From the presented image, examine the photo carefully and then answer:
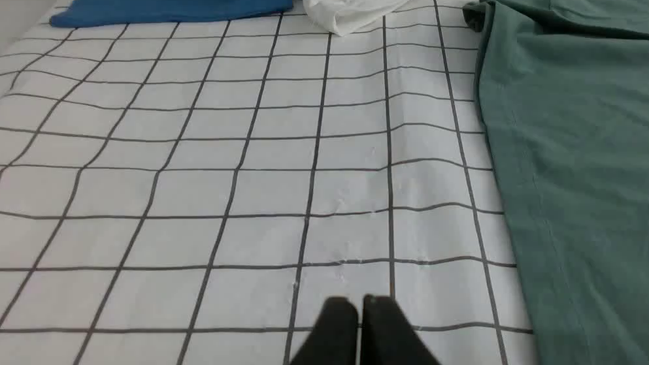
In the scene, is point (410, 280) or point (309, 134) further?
point (309, 134)

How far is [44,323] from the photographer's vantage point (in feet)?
0.945

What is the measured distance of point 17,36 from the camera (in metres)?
0.536

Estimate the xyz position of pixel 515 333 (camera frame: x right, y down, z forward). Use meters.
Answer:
(0.089, 0.070, 0.272)

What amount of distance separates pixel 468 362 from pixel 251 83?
0.279 metres

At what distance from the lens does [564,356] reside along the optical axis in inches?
10.17

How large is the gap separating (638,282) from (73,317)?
27.8 cm

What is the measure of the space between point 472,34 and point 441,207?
23.2cm

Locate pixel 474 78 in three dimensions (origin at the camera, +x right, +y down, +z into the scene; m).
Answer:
(0.112, -0.078, 0.439)

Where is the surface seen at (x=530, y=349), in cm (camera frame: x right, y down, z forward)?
(9.3, 7.6, 26.4)

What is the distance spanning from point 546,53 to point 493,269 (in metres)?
0.228

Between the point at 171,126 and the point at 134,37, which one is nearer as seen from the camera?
the point at 171,126

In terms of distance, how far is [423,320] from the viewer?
281 millimetres

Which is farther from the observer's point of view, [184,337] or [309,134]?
[309,134]

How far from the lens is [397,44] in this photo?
0.503 m

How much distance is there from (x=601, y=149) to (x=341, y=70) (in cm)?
20.3

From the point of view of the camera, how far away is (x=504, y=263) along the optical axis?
0.305 m

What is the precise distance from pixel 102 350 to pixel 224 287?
0.062 meters

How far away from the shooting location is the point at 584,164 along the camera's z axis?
1.183ft

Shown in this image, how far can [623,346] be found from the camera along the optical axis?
0.262 m

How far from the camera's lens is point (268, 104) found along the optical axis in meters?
0.434

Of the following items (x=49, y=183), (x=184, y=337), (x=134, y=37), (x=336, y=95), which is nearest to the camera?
(x=184, y=337)

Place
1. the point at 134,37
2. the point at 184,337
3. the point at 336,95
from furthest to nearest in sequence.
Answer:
the point at 134,37 > the point at 336,95 > the point at 184,337
